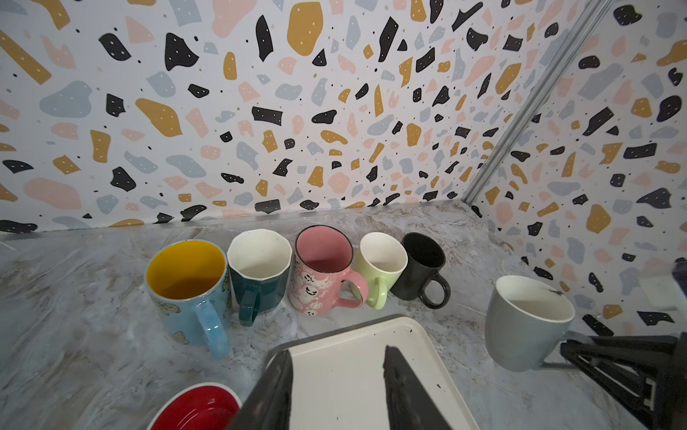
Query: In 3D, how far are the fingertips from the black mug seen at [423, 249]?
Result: 41.3 cm.
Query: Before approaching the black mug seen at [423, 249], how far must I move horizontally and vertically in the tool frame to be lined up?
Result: Right: 17.0 cm, then down: 16.3 cm.
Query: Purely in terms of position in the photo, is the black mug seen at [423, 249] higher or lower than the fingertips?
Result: Higher.
